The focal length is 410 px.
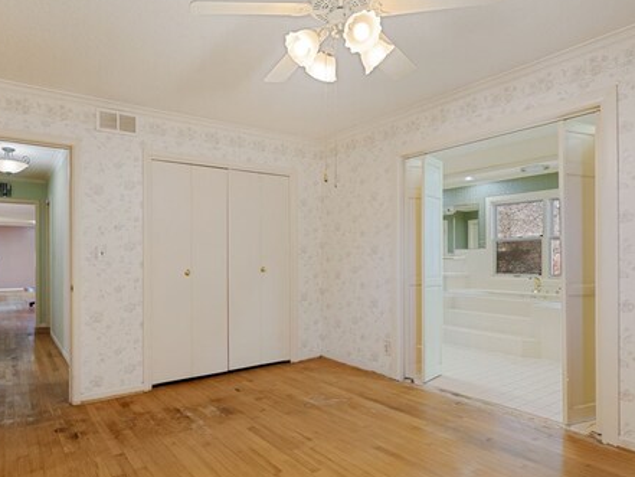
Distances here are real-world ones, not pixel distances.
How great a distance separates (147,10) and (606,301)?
317 cm

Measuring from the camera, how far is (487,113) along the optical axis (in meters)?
3.34

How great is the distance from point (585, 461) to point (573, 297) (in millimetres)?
1105

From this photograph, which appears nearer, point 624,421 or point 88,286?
point 624,421

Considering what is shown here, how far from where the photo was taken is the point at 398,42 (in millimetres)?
2648

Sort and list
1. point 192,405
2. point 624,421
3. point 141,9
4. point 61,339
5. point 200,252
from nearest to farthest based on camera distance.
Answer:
point 141,9 < point 624,421 < point 192,405 < point 200,252 < point 61,339

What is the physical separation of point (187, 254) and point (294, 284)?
4.10 feet

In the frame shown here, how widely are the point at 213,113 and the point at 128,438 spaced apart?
276 centimetres

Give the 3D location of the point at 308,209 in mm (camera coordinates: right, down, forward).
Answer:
(-120, -318, 4670)

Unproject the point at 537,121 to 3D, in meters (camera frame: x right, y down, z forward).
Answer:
(1.51, -0.80, 3.04)

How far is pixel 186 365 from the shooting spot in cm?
369

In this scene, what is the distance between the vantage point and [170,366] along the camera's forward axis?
3.60 m

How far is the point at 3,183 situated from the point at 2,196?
21 centimetres

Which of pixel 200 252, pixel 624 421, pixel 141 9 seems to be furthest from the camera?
pixel 200 252

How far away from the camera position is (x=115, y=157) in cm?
339

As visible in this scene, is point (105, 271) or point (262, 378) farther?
point (262, 378)

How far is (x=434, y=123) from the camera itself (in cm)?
370

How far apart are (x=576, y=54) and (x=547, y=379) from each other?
286 centimetres

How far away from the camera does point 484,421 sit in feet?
9.65

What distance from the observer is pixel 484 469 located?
2.26 meters

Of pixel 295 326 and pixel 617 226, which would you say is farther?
pixel 295 326

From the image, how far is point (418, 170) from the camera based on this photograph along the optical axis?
4043 mm

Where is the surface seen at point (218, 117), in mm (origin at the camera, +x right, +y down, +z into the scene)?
(-954, -1133, 3836)
